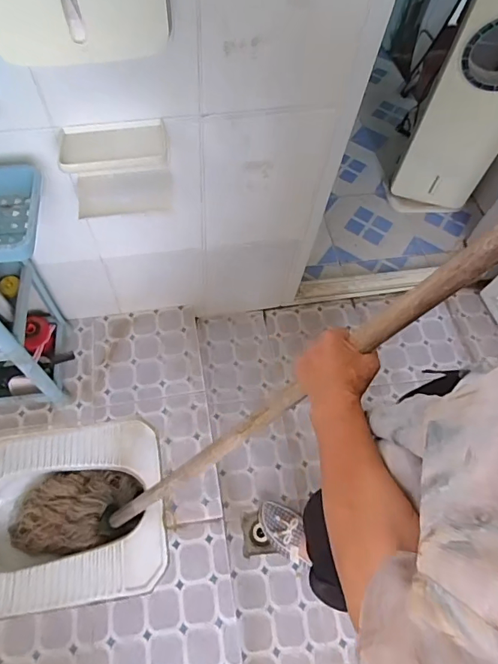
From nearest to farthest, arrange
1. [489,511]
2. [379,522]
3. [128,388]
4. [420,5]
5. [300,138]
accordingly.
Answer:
[489,511], [379,522], [300,138], [128,388], [420,5]

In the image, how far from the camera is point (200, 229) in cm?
100.0

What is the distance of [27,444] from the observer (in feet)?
3.79

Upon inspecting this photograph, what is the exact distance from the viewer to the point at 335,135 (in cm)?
80.1

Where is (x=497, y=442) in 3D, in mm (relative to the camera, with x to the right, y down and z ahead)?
(134, 57, 264)

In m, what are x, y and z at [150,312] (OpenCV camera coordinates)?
(-0.303, -0.066, 1.311)

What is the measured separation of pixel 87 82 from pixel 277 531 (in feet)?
3.52

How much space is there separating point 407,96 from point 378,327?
192.0 centimetres

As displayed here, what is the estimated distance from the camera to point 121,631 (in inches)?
39.77

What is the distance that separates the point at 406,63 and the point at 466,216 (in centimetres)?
107.0

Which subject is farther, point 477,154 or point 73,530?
point 477,154

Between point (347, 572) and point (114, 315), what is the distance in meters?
1.09

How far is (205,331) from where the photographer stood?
1386 millimetres

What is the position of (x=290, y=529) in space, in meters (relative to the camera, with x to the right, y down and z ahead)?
(0.093, 0.465, 1.160)

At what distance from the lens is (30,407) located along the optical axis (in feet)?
3.83

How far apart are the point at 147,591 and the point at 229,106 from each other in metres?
1.02

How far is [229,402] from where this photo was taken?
1.32 metres

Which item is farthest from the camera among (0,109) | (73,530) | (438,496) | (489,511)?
(73,530)

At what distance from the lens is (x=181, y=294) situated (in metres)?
1.26

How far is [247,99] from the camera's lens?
0.70 meters

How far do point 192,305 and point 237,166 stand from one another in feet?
1.89

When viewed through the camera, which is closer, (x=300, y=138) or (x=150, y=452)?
(x=300, y=138)

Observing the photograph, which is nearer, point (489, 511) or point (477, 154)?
point (489, 511)
